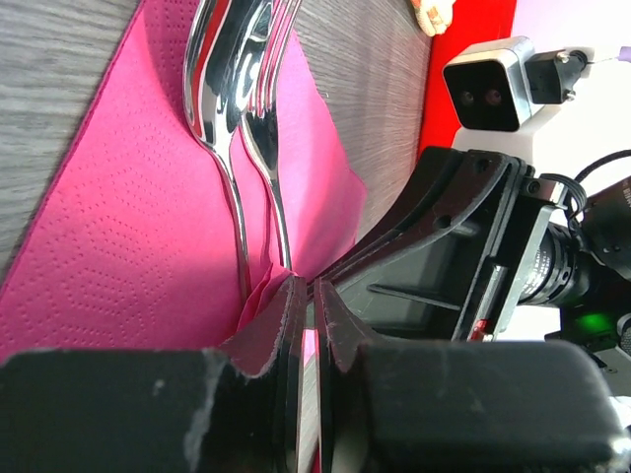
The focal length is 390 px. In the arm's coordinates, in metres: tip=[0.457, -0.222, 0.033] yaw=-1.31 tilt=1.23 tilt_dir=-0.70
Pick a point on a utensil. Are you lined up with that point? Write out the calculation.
Utensil: at (229, 36)
Where the gripper would land if it went straight down: (264, 278)
Offset right in the image ~ -0.035 m
Offset up in the image ~ 0.082 m
Image right, in the arm's axes = (cos(yaw), sin(yaw)) = (cos(-1.31), sin(-1.31)) = (0.258, -0.966)
Image up, in the arm's axes = (-sin(yaw), cos(yaw)) = (0.966, 0.258)
Move = offset right * image right + offset up * image up = -0.035 * (0.258, -0.966) + 0.082 * (0.966, 0.258) = (0.070, 0.055) m
Target = tip + move = (0.457, -0.222) + (0.070, 0.055) = (0.527, -0.167) m
Distance to move = sqrt(0.070**2 + 0.055**2) = 0.089 m
Lined up (within 0.02 m)? 0.089 >= 0.02, so no
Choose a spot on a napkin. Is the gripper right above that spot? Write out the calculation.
Napkin: at (125, 263)
Where the gripper would land if it went straight down: (264, 278)
Offset right in the image ~ -0.064 m
Offset up in the image ~ 0.029 m
Image right, in the arm's axes = (cos(yaw), sin(yaw)) = (cos(-1.31), sin(-1.31)) = (0.258, -0.966)
Image up, in the arm's axes = (-sin(yaw), cos(yaw)) = (0.966, 0.258)
Move = offset right * image right + offset up * image up = -0.064 * (0.258, -0.966) + 0.029 * (0.966, 0.258) = (0.012, 0.069) m
Target = tip + move = (0.457, -0.222) + (0.012, 0.069) = (0.469, -0.153) m
Distance to move = sqrt(0.012**2 + 0.069**2) = 0.070 m
Lined up (within 0.02 m)? 0.070 >= 0.02, so no
